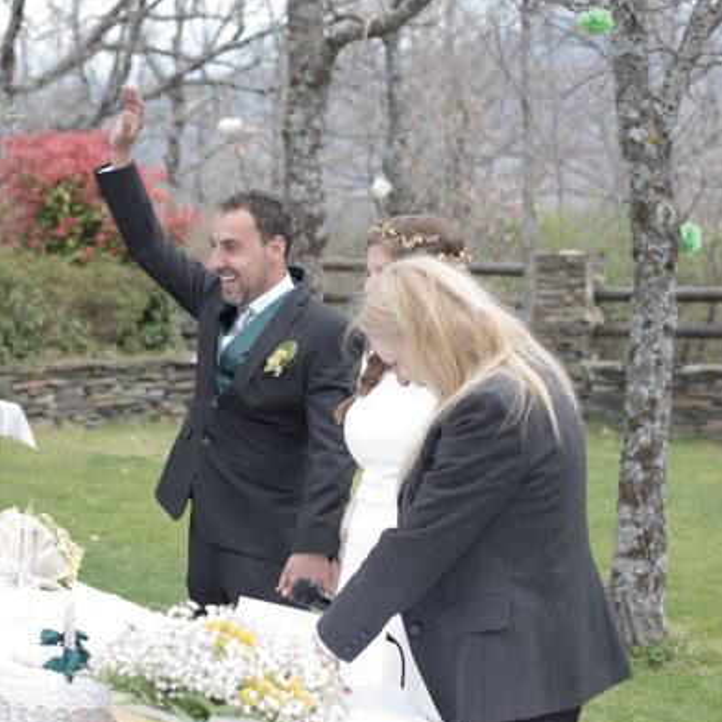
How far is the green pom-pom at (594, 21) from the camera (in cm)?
735.5
